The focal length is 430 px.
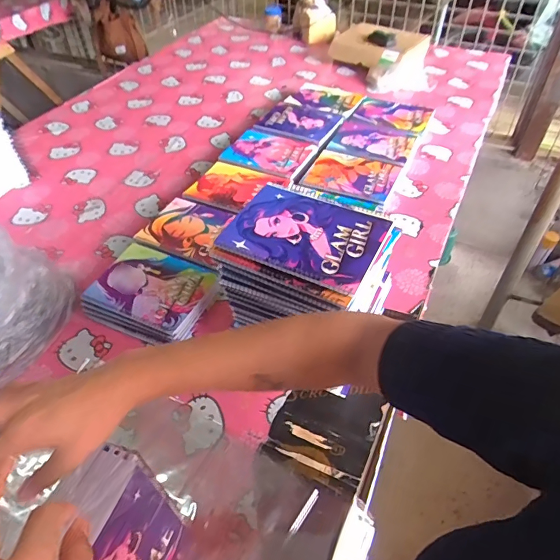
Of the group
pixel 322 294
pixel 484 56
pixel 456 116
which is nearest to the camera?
pixel 322 294

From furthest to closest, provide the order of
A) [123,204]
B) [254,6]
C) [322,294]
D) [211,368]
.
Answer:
[254,6]
[123,204]
[322,294]
[211,368]

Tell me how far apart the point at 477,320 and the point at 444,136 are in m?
1.060

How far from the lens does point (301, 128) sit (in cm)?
118.8

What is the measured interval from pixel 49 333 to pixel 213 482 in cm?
38.1

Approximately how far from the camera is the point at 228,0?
2.121 metres

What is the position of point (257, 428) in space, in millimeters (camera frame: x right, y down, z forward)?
(-33, 217, 632)

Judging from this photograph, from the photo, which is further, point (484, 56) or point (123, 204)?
point (484, 56)

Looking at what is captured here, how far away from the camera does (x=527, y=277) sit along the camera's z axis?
223.0cm

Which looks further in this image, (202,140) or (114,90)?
(114,90)

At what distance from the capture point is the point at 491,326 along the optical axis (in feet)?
6.211

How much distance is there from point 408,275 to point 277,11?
1724 mm

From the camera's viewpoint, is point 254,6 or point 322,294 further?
point 254,6

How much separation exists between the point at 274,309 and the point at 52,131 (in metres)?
1.080

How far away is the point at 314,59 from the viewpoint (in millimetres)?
1697

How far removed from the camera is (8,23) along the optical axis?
223.2cm

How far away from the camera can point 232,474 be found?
0.599 meters

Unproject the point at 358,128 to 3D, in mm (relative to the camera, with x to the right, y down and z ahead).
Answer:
(217, -418, 1193)

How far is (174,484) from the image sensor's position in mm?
586

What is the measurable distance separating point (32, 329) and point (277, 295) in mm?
403

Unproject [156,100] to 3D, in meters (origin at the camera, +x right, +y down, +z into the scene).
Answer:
(-0.412, -0.597, 1.442)

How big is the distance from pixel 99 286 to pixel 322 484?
51.1 centimetres

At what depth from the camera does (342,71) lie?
165.7 cm
